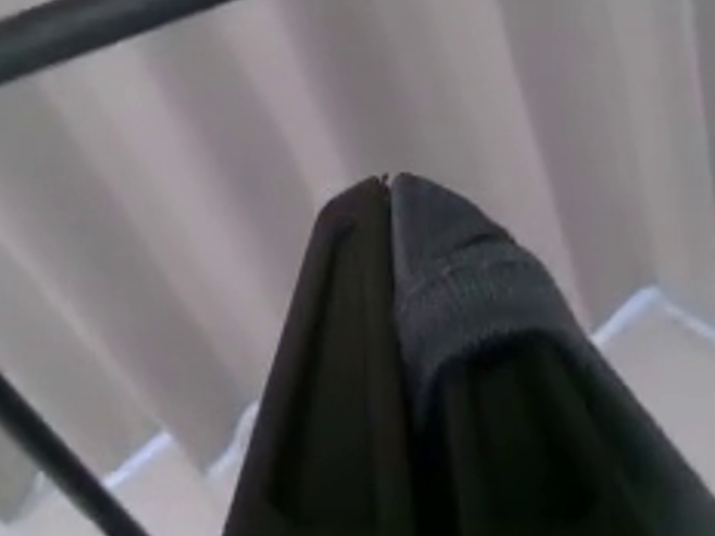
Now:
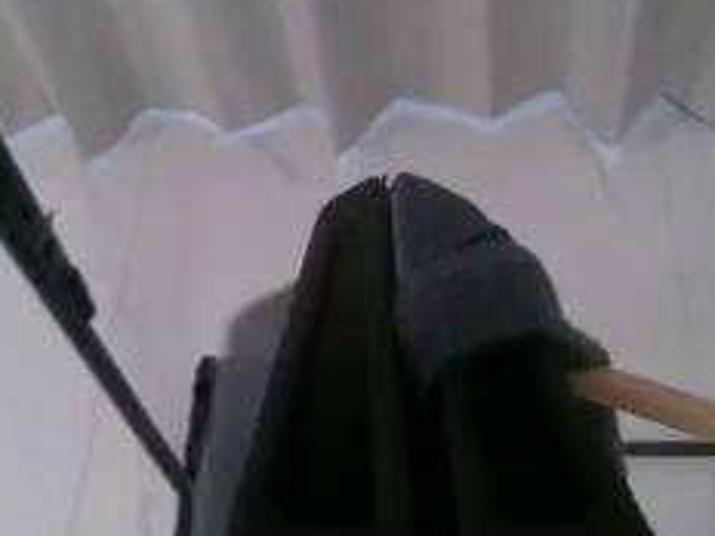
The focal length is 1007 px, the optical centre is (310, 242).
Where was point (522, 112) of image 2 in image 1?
[622, 316]
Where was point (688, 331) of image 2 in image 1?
out of view
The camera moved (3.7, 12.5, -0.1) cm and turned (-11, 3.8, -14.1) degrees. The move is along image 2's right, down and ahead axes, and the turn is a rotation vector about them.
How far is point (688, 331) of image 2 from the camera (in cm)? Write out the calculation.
Same point in image 1: out of view, so can't triangulate
Depth by eye ≈ 135.1 cm
